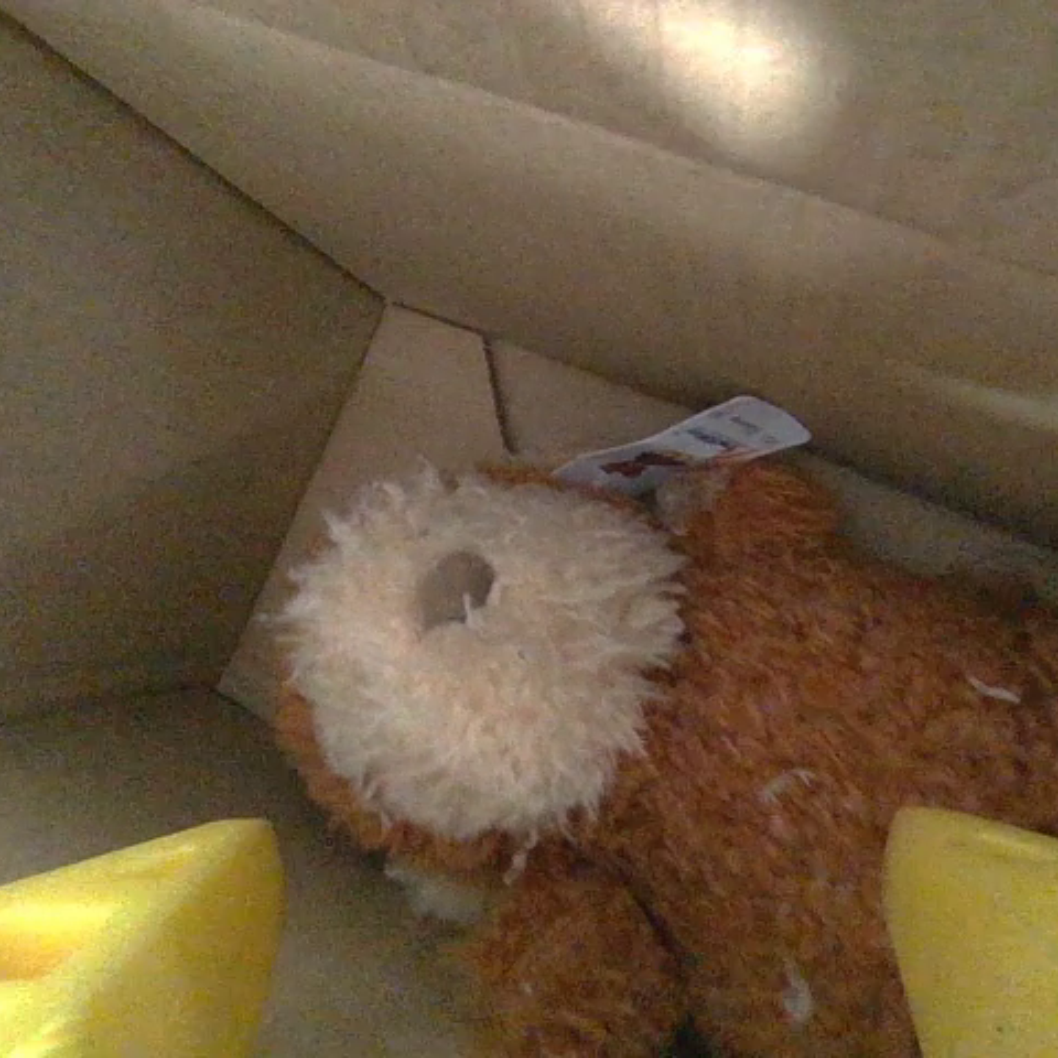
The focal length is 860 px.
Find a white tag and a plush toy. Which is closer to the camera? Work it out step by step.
White tag: pixel (739, 430), depth ≈ 18.3 cm
Plush toy: pixel (631, 737), depth ≈ 14.4 cm
Compare the depths: 14.4 < 18.3
Answer: plush toy
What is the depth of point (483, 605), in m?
0.149
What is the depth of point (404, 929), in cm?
18.1
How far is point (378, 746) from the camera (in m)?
0.153
